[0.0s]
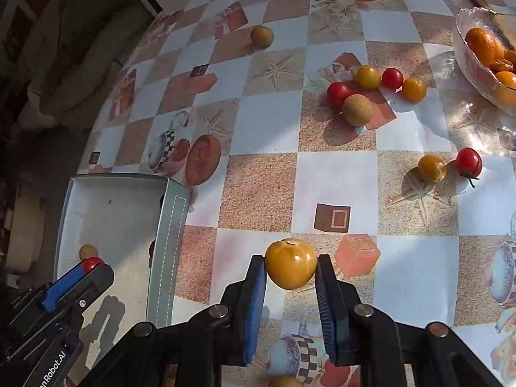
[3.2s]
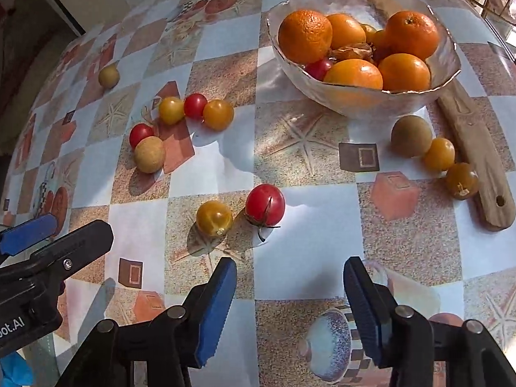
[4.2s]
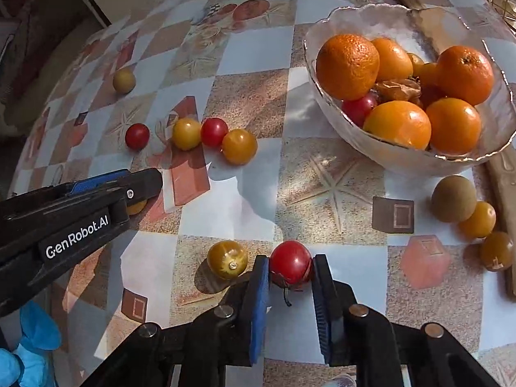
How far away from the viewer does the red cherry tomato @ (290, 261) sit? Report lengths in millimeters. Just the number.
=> 114
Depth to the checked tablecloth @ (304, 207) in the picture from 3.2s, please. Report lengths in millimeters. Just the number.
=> 148
